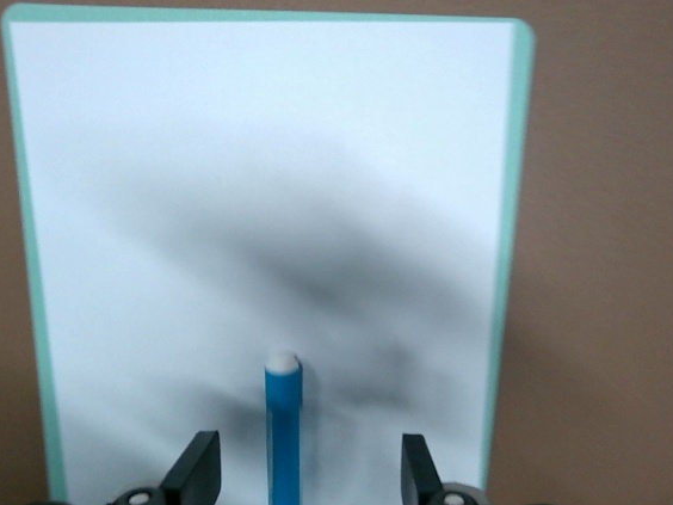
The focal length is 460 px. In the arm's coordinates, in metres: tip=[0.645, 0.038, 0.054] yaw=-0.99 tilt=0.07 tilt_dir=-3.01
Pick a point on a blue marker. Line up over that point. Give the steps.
Blue marker: pixel (284, 367)
Where the gripper would land: (323, 392)
Error right in the image ≈ -0.017 m
Error up in the image ≈ 0.015 m
Image right, in the arm's axes = (cos(yaw), sin(yaw)) = (cos(-0.99), sin(-0.99)) = (0.549, -0.836)
Image up, in the arm's axes = (-sin(yaw), cos(yaw)) = (0.836, 0.549)
Move = error right × image right + error up × image up = -0.017 × (0.549, -0.836) + 0.015 × (0.836, 0.549) = (0.003, 0.022) m
Goal = tip + move = (0.645, 0.038) + (0.003, 0.022) = (0.648, 0.060) m
Length of the move = √(0.003² + 0.022²) = 0.022 m
Lined up to begin with (within 0.02 m)? 0.022 ≥ 0.02, so no
